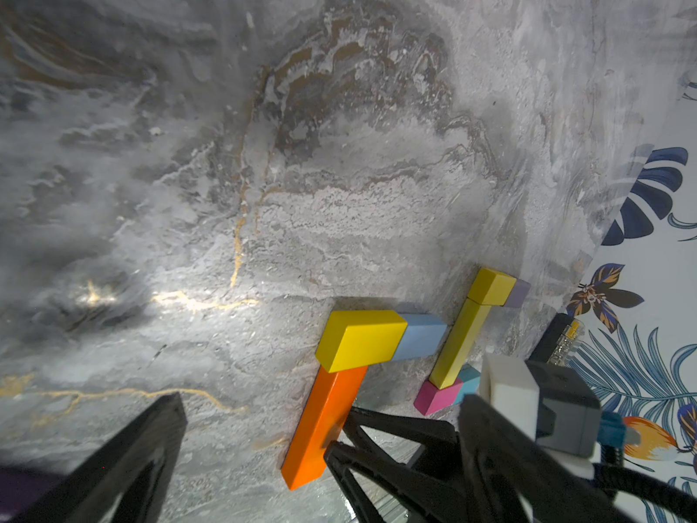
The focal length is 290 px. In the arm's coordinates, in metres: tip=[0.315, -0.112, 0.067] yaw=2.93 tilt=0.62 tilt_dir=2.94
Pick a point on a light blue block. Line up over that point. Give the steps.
Light blue block: at (419, 344)
Where the gripper would land: (250, 317)
Gap right in the picture: about 0.119 m
Gap up in the picture: about -0.070 m
Picture right, in the arm's axes = (cos(yaw), sin(yaw)) = (cos(2.93), sin(2.93)) = (-0.978, 0.210)
Picture up, in the arm's axes = (-sin(yaw), cos(yaw)) = (-0.210, -0.978)
Move = gap right * picture right + gap up * picture up = 0.119 * (-0.978, 0.210) + (-0.070) * (-0.210, -0.978) = (-0.102, 0.093) m
Target = tip + move = (0.315, -0.112) + (-0.102, 0.093) = (0.213, -0.019) m
Length of the move = sqrt((-0.102)^2 + 0.093^2) = 0.138 m
Lined up before moving (within 0.02 m)? 0.138 >= 0.02, so no
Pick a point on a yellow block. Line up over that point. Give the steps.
Yellow block: at (360, 336)
Where the gripper would land: (250, 317)
Gap right in the picture: about 0.058 m
Gap up in the picture: about -0.031 m
Picture right, in the arm's axes = (cos(yaw), sin(yaw)) = (cos(2.93), sin(2.93)) = (-0.978, 0.210)
Picture up, in the arm's axes = (-sin(yaw), cos(yaw)) = (-0.210, -0.978)
Move = gap right * picture right + gap up * picture up = 0.058 * (-0.978, 0.210) + (-0.031) * (-0.210, -0.978) = (-0.050, 0.042) m
Target = tip + move = (0.315, -0.112) + (-0.050, 0.042) = (0.265, -0.070) m
Length of the move = sqrt((-0.050)^2 + 0.042^2) = 0.065 m
Lined up before moving (within 0.02 m)? 0.065 >= 0.02, so no
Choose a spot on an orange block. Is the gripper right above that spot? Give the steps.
Orange block: at (332, 398)
Where the gripper would land: (250, 317)
Gap right in the picture: about 0.041 m
Gap up in the picture: about -0.070 m
Picture right, in the arm's axes = (cos(yaw), sin(yaw)) = (cos(2.93), sin(2.93)) = (-0.978, 0.210)
Picture up, in the arm's axes = (-sin(yaw), cos(yaw)) = (-0.210, -0.978)
Move = gap right * picture right + gap up * picture up = 0.041 * (-0.978, 0.210) + (-0.070) * (-0.210, -0.978) = (-0.025, 0.077) m
Target = tip + move = (0.315, -0.112) + (-0.025, 0.077) = (0.290, -0.035) m
Length of the move = sqrt((-0.025)^2 + 0.077^2) = 0.081 m
Lined up (within 0.02 m)? 0.081 >= 0.02, so no
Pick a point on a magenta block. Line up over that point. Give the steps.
Magenta block: at (436, 398)
Where the gripper would land: (250, 317)
Gap right in the picture: about 0.172 m
Gap up in the picture: about -0.168 m
Picture right, in the arm's axes = (cos(yaw), sin(yaw)) = (cos(2.93), sin(2.93)) = (-0.978, 0.210)
Picture up, in the arm's axes = (-sin(yaw), cos(yaw)) = (-0.210, -0.978)
Move = gap right * picture right + gap up * picture up = 0.172 * (-0.978, 0.210) + (-0.168) * (-0.210, -0.978) = (-0.133, 0.200) m
Target = tip + move = (0.315, -0.112) + (-0.133, 0.200) = (0.182, 0.088) m
Length of the move = sqrt((-0.133)^2 + 0.200^2) = 0.240 m
Lined up before moving (within 0.02 m)? 0.240 >= 0.02, so no
